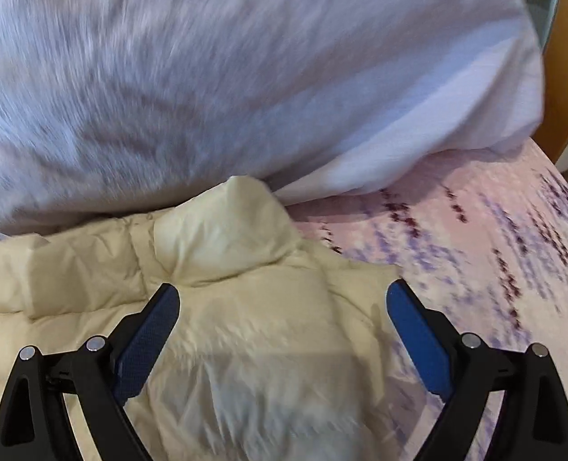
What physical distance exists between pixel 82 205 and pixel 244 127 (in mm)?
116

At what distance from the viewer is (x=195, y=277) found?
0.159 m

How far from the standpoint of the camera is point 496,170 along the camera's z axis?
21.1 cm

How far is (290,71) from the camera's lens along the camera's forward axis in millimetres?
119

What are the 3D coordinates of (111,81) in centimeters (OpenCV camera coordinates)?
(-7.8, -6.5, 9.2)

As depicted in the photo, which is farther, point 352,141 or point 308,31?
point 352,141

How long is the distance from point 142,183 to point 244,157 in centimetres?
6.3

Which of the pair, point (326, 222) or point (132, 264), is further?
point (326, 222)

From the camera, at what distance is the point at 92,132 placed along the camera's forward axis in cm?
11.0

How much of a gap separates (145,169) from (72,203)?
0.060 meters

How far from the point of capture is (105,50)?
3.15 inches

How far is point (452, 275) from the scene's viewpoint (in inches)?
6.55

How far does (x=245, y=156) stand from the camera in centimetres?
15.5

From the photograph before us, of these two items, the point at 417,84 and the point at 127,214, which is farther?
the point at 127,214

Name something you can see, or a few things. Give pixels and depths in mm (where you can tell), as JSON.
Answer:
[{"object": "bedspread", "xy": [486, 240], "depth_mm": 176}, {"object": "jacket", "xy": [60, 276]}]

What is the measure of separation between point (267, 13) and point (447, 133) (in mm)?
123

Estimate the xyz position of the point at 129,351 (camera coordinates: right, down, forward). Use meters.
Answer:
(-0.045, 0.037, 0.067)

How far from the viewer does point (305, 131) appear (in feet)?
0.501
